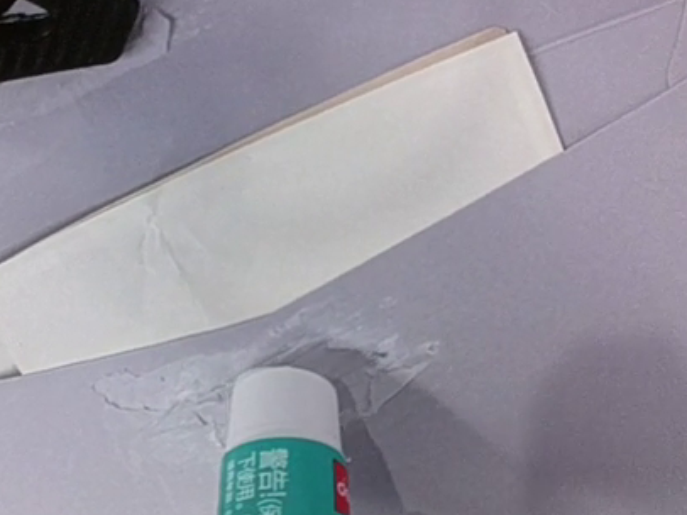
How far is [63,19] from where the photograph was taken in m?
0.08

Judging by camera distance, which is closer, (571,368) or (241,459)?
(241,459)

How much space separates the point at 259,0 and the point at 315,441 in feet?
0.28

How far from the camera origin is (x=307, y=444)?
9.3 centimetres

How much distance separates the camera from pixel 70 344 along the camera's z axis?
121 mm

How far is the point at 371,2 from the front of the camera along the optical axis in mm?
109

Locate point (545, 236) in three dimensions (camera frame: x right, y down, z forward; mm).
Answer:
(41, -4, 112)

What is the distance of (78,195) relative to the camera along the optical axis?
0.383ft

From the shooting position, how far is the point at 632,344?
0.11 metres

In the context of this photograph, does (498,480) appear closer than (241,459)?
No

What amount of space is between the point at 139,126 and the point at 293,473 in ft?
0.25

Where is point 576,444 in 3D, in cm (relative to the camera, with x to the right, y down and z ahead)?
(5.0, 3.9, 11.3)

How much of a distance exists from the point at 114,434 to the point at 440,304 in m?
0.08

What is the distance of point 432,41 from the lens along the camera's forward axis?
10.7 centimetres

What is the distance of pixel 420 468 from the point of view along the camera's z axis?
4.62 inches

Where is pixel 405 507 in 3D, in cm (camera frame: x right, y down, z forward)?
(1.4, 5.4, 11.8)

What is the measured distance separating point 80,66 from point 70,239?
0.04m

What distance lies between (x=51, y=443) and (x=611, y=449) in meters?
0.13

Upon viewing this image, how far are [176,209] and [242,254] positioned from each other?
0.02 metres

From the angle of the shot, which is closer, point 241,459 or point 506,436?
point 241,459

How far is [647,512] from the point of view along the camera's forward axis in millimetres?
112
